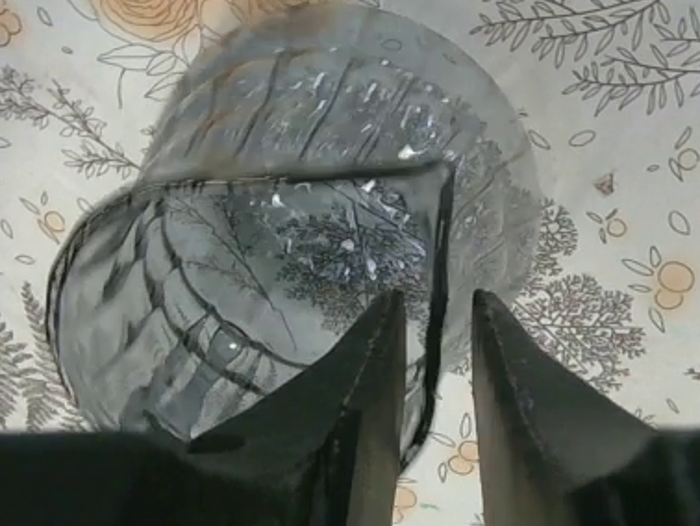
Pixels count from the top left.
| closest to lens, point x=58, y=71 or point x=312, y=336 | Point x=312, y=336 |
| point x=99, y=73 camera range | 22.7cm |
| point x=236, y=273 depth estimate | 16.5cm |
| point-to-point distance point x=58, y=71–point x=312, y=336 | 12.8cm |
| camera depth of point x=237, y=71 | 20.0cm |
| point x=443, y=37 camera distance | 19.5cm |
